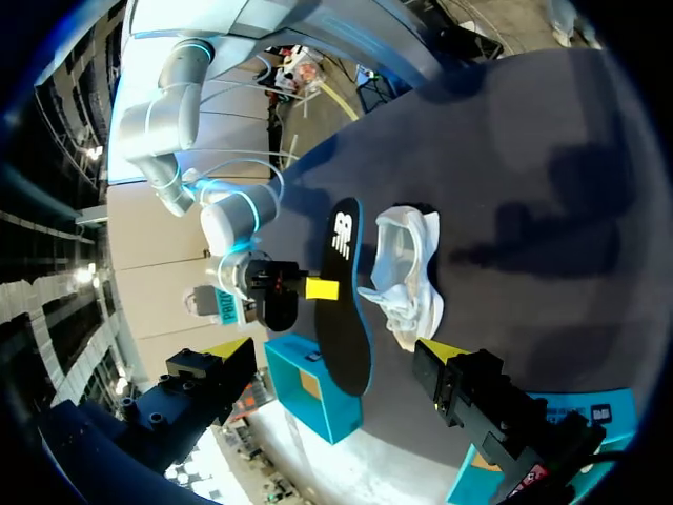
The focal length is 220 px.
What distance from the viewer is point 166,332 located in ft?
5.661

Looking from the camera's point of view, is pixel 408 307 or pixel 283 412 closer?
pixel 408 307

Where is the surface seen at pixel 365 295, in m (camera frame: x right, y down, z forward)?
(0.046, 0.056, 0.331)

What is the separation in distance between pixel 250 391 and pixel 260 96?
4.892 metres

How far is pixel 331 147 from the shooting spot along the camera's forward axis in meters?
0.578

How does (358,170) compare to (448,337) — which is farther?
(358,170)

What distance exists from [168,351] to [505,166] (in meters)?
2.798

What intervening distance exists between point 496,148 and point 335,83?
1.856 metres

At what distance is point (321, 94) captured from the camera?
5.513 feet

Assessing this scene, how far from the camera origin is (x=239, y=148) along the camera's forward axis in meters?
2.073

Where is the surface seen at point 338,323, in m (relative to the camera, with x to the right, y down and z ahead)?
(0.004, 0.081, 0.266)

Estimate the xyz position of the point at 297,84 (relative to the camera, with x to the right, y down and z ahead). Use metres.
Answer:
(-0.404, -1.843, 1.817)

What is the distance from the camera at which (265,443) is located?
14.775 ft

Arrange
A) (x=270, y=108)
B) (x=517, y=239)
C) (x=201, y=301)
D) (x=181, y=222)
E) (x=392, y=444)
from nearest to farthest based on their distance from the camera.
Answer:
1. (x=517, y=239)
2. (x=392, y=444)
3. (x=201, y=301)
4. (x=181, y=222)
5. (x=270, y=108)

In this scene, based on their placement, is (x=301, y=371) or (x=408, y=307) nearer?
(x=408, y=307)

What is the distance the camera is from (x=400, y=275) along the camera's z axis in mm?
418

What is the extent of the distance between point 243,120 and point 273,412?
528.7 cm

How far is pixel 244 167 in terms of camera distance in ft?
6.889

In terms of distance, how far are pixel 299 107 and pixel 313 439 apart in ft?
15.284

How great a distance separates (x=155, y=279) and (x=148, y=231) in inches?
18.06

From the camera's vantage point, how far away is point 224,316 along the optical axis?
5.469ft

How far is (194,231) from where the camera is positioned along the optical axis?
185.3 centimetres

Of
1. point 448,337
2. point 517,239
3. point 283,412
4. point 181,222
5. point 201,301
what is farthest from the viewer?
point 283,412
